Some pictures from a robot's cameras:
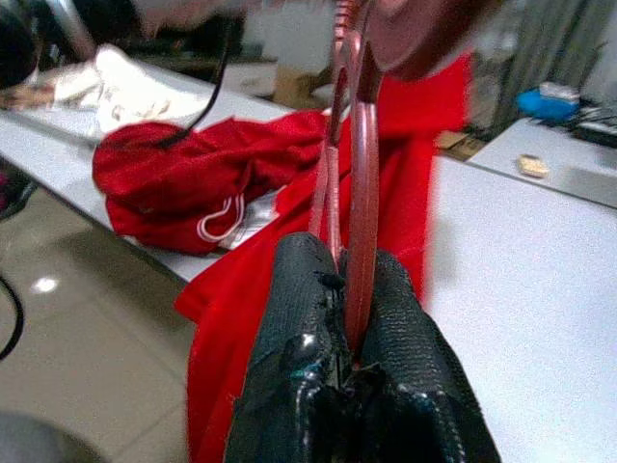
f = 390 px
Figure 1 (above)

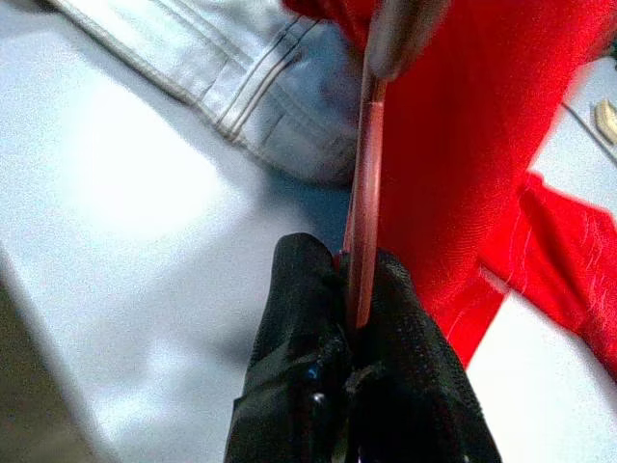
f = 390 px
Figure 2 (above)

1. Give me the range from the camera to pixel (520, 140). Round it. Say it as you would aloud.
twelve centimetres
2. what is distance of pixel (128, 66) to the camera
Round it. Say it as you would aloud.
nineteen centimetres
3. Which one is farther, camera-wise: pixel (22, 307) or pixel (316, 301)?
pixel (22, 307)
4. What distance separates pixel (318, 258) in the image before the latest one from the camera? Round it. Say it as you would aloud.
eight centimetres
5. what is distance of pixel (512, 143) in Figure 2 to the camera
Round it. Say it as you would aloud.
twelve centimetres
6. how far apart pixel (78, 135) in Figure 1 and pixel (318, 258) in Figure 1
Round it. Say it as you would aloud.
eighty-three centimetres
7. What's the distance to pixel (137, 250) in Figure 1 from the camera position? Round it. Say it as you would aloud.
forty-seven centimetres
